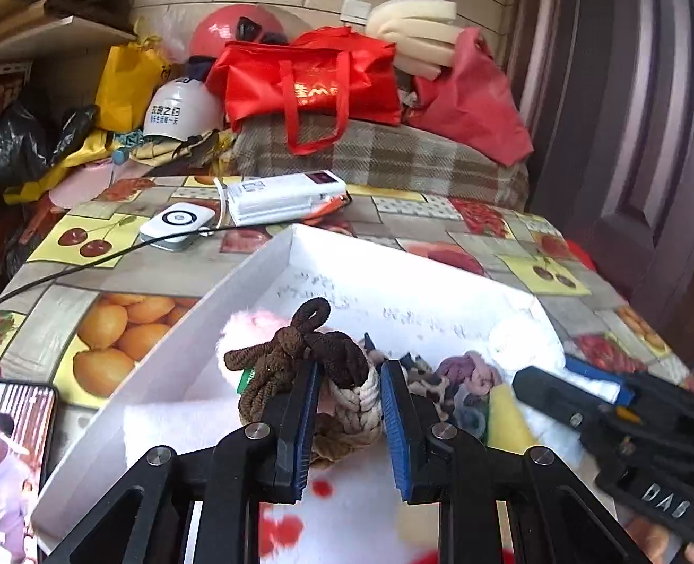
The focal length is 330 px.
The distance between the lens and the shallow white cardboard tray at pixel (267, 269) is 27 cm.
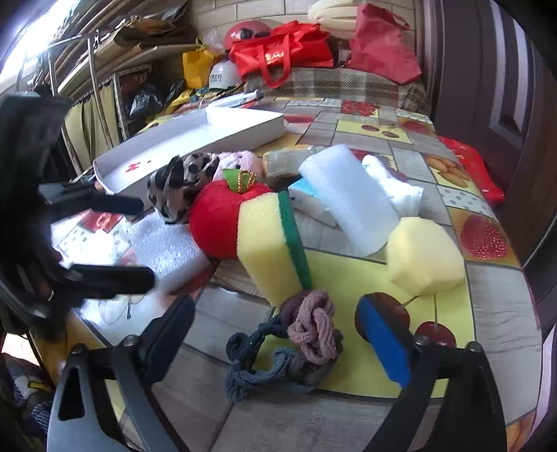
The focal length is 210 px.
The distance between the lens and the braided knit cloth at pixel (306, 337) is 9 cm.
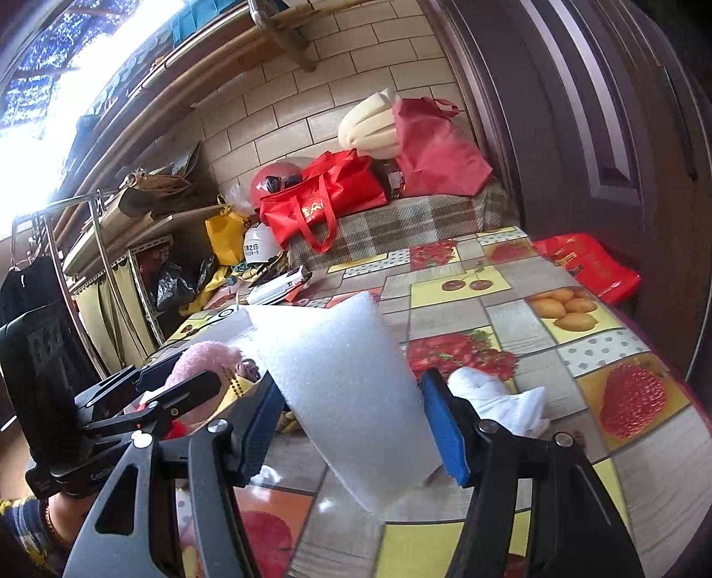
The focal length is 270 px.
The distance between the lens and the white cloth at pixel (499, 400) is 16 cm.
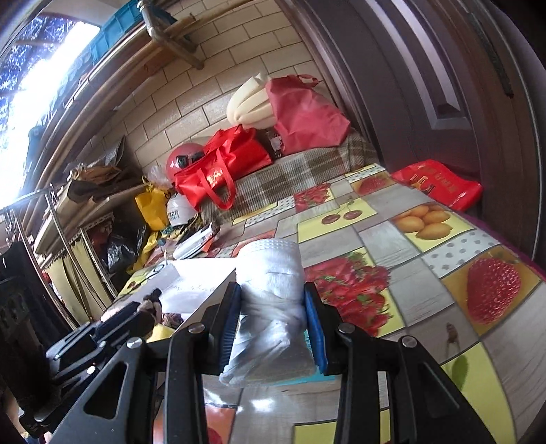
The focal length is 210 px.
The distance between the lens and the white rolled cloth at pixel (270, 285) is 11 cm.
